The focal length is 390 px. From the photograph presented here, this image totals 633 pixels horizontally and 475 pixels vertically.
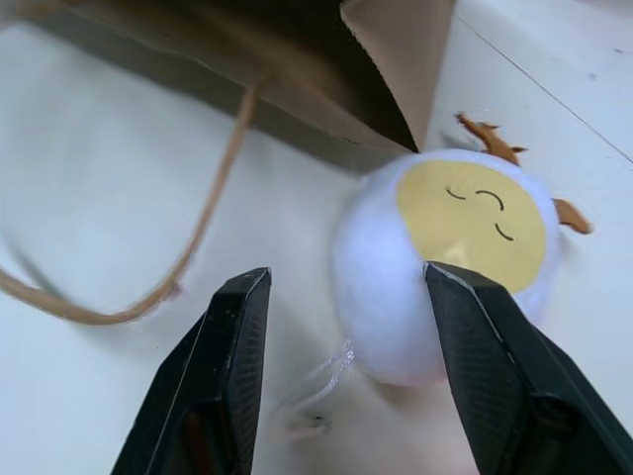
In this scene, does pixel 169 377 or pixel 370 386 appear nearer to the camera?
pixel 169 377

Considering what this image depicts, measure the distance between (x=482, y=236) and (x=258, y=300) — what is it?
0.232ft

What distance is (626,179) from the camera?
0.660ft

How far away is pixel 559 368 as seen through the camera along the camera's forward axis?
0.205 feet

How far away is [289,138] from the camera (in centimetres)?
17.1

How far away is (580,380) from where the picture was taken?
6.2cm

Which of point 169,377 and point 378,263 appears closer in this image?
point 169,377

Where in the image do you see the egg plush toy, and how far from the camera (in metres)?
(445, 257), 0.113 metres

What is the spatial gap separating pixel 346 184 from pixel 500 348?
111 millimetres

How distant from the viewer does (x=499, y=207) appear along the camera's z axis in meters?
0.125

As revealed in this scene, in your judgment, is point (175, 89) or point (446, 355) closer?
point (446, 355)

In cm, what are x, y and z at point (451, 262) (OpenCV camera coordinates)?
(4.0, 0.7, 11.2)

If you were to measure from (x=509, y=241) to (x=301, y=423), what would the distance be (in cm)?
8.3

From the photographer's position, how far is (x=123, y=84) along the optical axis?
17.2 centimetres

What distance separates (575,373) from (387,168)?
0.092 m

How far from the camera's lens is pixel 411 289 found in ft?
0.359

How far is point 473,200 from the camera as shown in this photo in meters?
0.126

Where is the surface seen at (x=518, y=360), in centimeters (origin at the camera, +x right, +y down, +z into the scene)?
(3.4, 2.0, 6.3)
